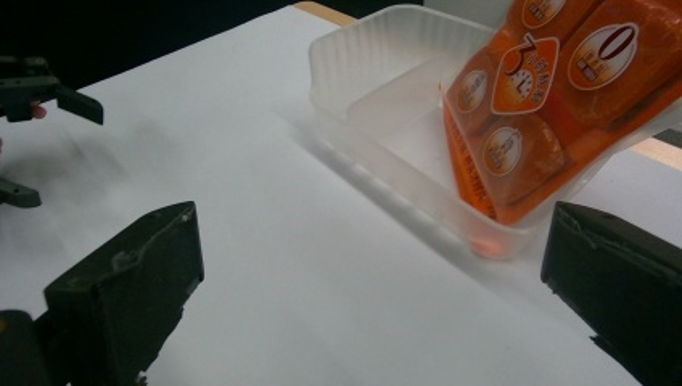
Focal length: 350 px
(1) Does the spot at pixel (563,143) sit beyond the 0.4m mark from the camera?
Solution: no
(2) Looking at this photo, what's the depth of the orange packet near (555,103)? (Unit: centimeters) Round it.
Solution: 22cm
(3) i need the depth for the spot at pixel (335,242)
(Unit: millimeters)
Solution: 279mm
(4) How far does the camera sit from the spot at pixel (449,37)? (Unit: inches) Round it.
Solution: 13in
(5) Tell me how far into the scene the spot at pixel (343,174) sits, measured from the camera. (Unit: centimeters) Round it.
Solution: 33cm
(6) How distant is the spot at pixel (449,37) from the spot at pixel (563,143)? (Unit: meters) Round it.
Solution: 0.17m
